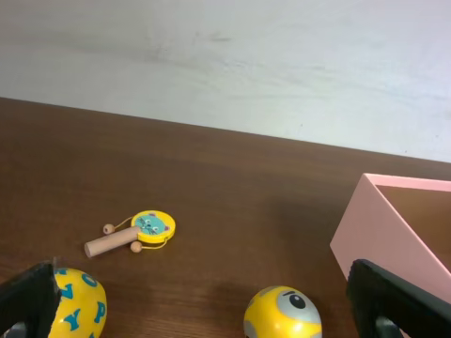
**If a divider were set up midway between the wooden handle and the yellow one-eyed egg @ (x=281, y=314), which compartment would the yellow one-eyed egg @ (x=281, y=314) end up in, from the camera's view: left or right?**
Right.

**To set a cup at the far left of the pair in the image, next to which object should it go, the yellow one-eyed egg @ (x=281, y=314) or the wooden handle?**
The wooden handle.

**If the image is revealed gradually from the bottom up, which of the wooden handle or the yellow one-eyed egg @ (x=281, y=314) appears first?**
The yellow one-eyed egg.

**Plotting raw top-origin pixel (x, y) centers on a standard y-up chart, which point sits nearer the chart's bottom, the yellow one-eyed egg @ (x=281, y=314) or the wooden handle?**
The wooden handle.

